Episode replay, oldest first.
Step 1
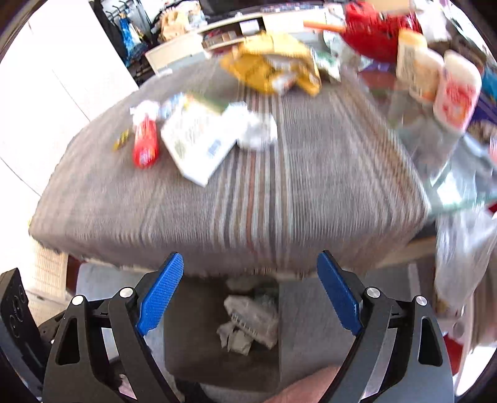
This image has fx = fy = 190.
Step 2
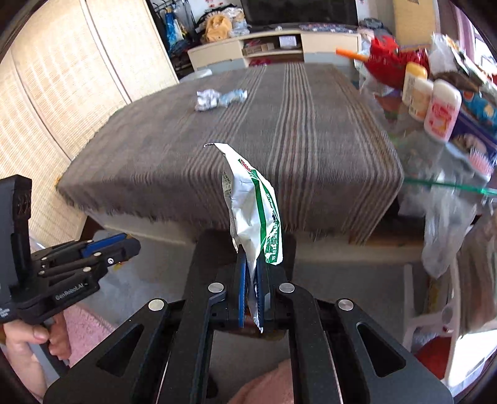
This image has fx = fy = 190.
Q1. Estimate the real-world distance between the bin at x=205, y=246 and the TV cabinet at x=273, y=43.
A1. 172.3 centimetres

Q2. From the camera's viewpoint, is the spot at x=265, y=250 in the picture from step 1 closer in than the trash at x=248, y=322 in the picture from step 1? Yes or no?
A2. yes

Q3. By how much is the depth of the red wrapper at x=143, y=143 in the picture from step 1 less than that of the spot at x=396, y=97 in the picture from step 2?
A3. 12.3 centimetres

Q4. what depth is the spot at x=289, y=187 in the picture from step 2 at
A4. 22.7 centimetres

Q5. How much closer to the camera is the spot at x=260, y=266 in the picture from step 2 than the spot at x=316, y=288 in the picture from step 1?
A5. 32.6 centimetres

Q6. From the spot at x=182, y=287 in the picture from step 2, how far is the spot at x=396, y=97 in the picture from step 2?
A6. 82.3 centimetres

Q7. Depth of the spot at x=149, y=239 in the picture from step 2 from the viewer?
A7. 68.0 centimetres

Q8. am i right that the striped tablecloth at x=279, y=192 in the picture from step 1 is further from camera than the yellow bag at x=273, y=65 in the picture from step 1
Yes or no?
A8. no

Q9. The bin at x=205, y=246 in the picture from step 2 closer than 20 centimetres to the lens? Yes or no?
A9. no

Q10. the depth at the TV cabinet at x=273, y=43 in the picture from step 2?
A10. 121.3 centimetres

